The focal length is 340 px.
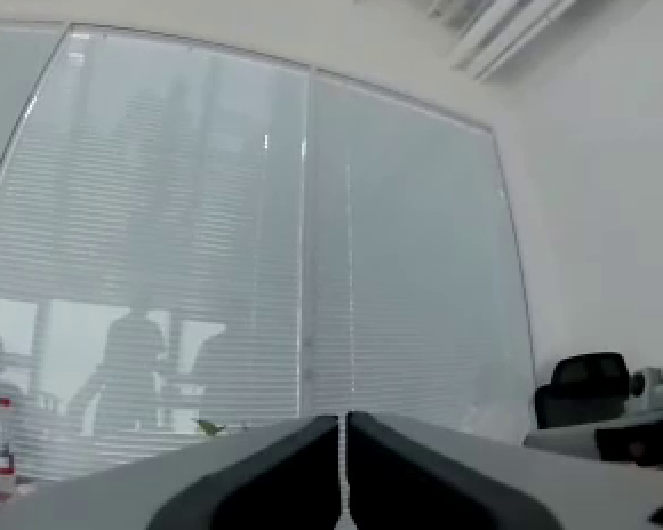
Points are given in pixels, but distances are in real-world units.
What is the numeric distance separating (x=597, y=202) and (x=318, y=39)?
1.560 metres

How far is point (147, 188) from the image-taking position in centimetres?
106.8

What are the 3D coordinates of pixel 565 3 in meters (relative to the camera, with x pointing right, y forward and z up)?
(1.184, 1.283, 1.332)

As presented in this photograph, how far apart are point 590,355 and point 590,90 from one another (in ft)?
4.376

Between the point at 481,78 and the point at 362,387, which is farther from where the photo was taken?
the point at 481,78

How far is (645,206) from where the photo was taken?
116.5 centimetres

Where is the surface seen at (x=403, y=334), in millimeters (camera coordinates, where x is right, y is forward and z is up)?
(269, 1265, -263)

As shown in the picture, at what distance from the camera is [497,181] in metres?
1.696

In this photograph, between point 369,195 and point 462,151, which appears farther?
point 462,151

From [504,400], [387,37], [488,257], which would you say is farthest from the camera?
[387,37]

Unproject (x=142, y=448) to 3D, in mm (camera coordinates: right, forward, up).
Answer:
(-548, 871, -536)

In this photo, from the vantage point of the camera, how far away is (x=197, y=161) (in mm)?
1154

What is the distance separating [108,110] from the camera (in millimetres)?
1072

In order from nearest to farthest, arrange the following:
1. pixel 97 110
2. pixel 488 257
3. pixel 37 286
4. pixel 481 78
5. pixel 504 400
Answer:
pixel 37 286, pixel 97 110, pixel 504 400, pixel 488 257, pixel 481 78

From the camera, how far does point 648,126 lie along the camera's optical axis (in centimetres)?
115.3

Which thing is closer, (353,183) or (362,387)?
(362,387)

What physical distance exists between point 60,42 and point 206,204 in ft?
3.190

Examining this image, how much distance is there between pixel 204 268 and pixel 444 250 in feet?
3.178

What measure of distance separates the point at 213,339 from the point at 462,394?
97.1 centimetres

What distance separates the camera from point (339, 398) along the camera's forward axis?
43.98 inches

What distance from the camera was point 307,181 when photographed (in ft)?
4.233

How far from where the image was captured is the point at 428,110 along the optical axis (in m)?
1.649

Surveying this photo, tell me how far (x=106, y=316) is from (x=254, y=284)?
0.472 meters
